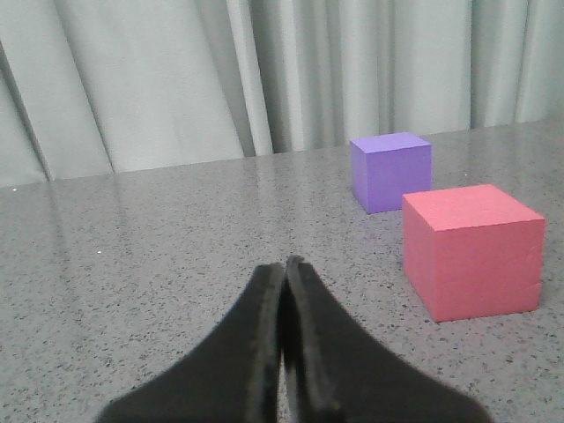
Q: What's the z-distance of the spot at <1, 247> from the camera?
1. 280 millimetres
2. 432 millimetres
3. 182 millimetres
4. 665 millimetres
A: 2.
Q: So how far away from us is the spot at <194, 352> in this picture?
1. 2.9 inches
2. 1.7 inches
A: 1.
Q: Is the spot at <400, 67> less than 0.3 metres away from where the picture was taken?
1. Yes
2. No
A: 2.
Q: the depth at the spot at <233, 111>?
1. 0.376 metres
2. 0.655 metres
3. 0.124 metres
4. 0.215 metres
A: 2.
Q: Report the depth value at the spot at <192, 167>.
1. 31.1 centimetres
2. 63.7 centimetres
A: 2.
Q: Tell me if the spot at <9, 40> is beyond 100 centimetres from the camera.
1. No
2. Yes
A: 1.
